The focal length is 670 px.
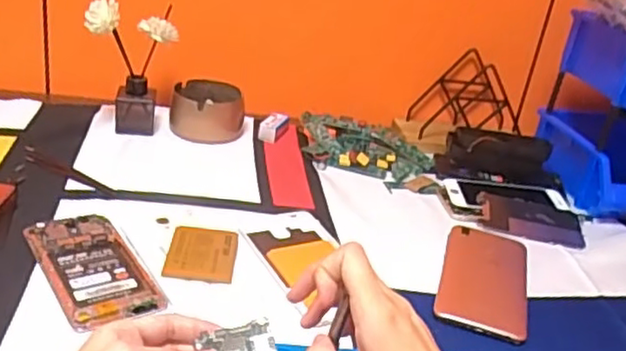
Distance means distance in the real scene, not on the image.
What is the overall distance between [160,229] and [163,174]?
0.417 feet

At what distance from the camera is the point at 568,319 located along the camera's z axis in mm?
564

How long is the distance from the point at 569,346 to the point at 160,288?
1.070 ft

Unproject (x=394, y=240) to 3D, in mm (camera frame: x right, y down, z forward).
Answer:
(78, 62, 634)

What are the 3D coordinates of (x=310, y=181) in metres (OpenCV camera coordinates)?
(-0.002, 0.006, 0.718)

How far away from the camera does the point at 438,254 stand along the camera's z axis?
617 mm

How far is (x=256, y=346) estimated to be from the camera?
398mm

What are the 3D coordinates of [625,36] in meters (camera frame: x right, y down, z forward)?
(0.331, -0.147, 0.704)

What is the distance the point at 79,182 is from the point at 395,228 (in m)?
0.313

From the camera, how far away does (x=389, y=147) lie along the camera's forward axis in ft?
2.609

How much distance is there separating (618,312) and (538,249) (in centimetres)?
9.6

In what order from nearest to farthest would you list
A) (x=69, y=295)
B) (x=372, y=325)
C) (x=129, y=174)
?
(x=372, y=325), (x=69, y=295), (x=129, y=174)

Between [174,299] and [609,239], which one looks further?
[609,239]

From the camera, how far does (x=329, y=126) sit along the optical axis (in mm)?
818

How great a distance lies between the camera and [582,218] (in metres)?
0.732

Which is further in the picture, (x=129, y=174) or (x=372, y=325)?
(x=129, y=174)

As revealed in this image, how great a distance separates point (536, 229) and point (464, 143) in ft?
0.449

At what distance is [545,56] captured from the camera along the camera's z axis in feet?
2.906

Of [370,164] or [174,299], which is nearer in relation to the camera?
[174,299]

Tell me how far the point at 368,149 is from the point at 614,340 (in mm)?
340

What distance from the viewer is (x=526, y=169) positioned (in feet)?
2.582

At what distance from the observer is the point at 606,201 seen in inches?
28.43

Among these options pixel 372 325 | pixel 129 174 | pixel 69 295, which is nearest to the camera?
pixel 372 325
